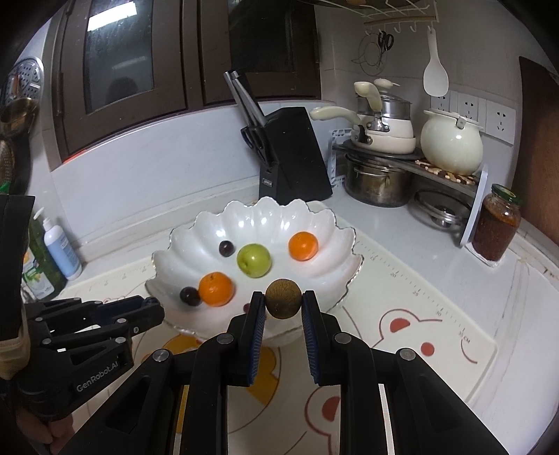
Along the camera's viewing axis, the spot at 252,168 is fifty-two centimetres out.
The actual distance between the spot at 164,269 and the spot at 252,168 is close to thirty-five centimetres.
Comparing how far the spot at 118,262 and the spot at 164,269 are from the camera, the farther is the spot at 118,262.
